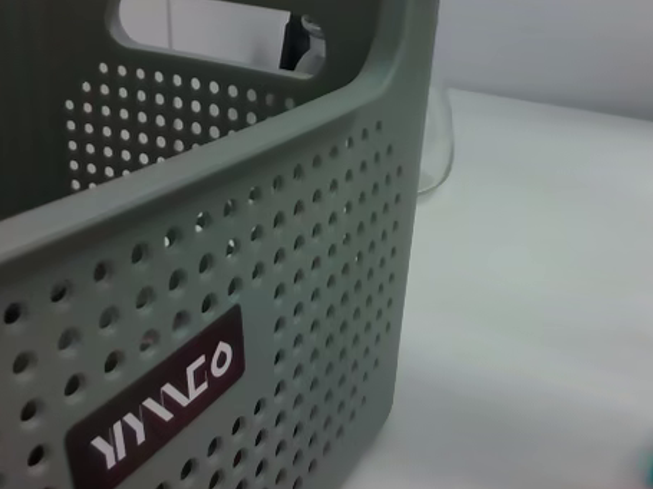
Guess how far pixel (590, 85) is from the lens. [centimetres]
82.6

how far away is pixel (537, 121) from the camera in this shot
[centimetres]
78.3

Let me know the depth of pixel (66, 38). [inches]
16.2

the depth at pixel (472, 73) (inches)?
34.4

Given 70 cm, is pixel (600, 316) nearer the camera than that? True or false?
true

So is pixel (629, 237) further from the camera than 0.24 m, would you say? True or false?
true

